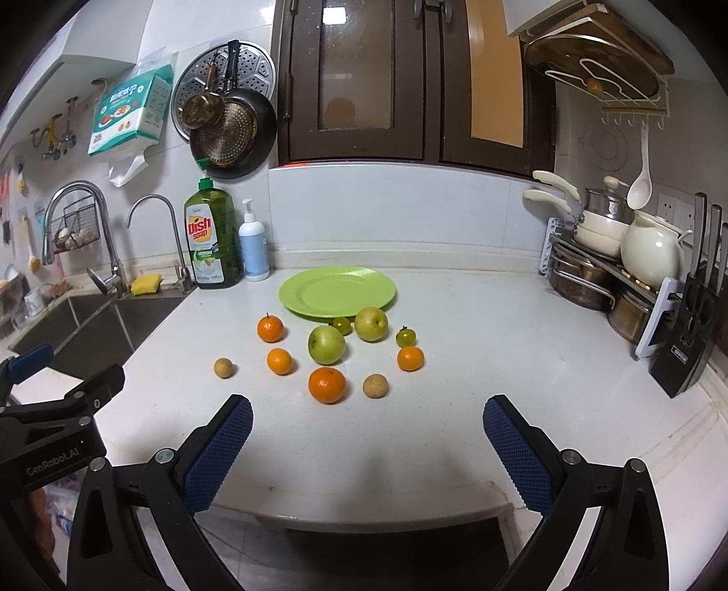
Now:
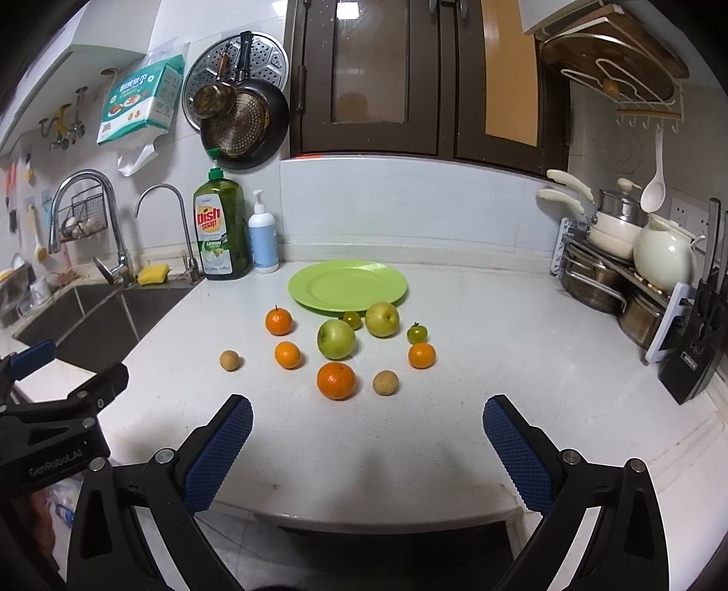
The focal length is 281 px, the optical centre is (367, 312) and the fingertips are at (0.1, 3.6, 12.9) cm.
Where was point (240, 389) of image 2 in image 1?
[237, 392]
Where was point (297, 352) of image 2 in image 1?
[288, 358]
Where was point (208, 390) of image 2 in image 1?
[201, 397]
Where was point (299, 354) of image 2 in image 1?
[291, 360]
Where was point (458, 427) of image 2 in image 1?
[446, 427]
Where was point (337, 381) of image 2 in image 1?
[328, 385]
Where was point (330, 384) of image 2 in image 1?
[320, 388]
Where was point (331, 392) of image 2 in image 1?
[322, 396]
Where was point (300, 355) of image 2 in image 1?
[292, 361]
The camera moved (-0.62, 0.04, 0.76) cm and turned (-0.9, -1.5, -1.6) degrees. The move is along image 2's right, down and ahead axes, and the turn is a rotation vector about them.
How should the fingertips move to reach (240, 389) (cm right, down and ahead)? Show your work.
In image 1: (237, 392)
Lens distortion: too large to triangulate
Estimated depth ≈ 30.5 cm
Right of the camera ≈ -15.4 cm
Down from the camera ≈ 9.3 cm
Offset = (right, down, depth) − fingertips = (-15.4, 9.3, 30.5) − (0.1, 3.6, 12.9) = (-15.5, 5.7, 17.6) cm
Between the fingers? no
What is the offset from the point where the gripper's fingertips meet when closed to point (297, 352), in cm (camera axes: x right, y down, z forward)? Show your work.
In image 1: (288, 358)
Lens distortion: small
With the camera's turn undone = (288, 358) rotated by (0.9, 1.5, 1.6) degrees = (295, 351)
Parallax in x = 295 − 297 = -2 px, too small to triangulate
Estimated depth ≈ 33.7 cm
Right of the camera ≈ -8.7 cm
Down from the camera ≈ 4.8 cm
Offset = (right, down, depth) − fingertips = (-8.7, 4.8, 33.7) − (0.1, 3.6, 12.9) = (-8.8, 1.2, 20.8) cm
Between the fingers? no
